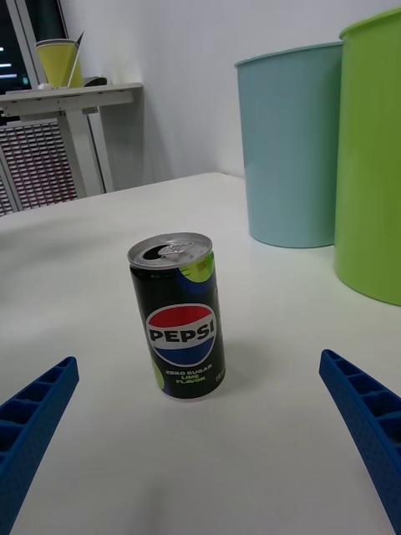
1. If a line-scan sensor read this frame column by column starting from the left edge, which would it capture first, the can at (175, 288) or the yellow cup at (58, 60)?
The yellow cup
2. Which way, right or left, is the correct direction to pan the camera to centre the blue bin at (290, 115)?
Right
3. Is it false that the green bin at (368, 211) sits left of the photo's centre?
Yes
